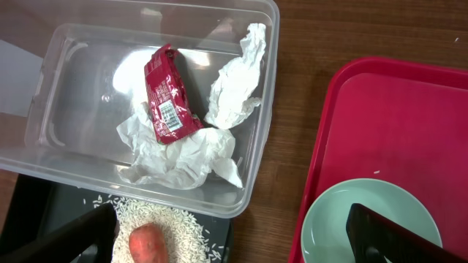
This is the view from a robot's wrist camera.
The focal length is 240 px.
1. Measured only along the gripper's pointing direction, how far away from the fingertips is the red wrapper at column 176, row 123? (Unit: centimetres)
Approx. 16.9 cm.
2. Q: how far are the fingertips from the mint-green bowl at column 325, row 245? (Unit: centimetres)
Approx. 21.3 cm.
3. Is the tray at column 392, row 134 still farther away than 40 cm along the line the tool tip is pointing? Yes or no?
No.
